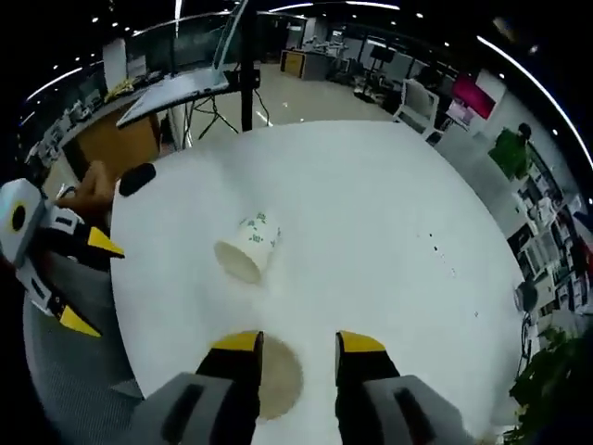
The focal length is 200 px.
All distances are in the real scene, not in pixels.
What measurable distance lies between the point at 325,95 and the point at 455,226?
3419mm

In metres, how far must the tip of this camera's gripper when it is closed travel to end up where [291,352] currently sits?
0.130

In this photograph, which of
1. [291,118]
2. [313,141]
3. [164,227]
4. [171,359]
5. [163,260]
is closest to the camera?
[171,359]

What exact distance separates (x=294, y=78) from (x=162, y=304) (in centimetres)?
470.6

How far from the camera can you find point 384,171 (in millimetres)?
465

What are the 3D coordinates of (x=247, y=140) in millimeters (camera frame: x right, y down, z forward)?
(-125, -248, 437)

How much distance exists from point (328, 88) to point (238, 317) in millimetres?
4304

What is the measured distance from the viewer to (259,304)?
24.6 cm

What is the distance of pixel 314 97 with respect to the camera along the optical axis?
2534mm

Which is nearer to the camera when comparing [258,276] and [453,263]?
[258,276]

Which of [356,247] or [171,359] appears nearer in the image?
[171,359]

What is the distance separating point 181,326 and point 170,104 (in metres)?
0.420

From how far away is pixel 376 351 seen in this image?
7.8cm

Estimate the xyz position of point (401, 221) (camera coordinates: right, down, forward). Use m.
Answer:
(0.224, -0.038, 0.375)

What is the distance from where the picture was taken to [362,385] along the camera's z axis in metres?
0.052

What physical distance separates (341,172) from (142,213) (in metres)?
0.431

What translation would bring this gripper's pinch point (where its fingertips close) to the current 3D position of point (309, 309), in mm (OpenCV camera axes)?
(5, 41, 126)

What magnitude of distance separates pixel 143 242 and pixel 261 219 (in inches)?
8.62

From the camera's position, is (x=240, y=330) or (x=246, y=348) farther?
(x=240, y=330)

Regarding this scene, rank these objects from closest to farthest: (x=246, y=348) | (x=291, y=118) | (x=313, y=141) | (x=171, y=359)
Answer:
(x=246, y=348) → (x=171, y=359) → (x=313, y=141) → (x=291, y=118)

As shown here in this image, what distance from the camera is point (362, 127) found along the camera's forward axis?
0.602m

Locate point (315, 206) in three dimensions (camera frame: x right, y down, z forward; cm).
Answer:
(3.3, -5.9, 35.1)

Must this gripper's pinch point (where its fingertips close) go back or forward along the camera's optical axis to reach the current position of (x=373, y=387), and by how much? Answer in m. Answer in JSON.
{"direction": "back", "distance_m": 0.079}

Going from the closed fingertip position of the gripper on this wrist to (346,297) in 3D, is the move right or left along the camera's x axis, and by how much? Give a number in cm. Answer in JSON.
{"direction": "right", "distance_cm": 6.2}

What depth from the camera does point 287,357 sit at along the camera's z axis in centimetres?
21.5

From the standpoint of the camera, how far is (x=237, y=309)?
237 mm

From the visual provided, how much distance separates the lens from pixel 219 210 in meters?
0.312
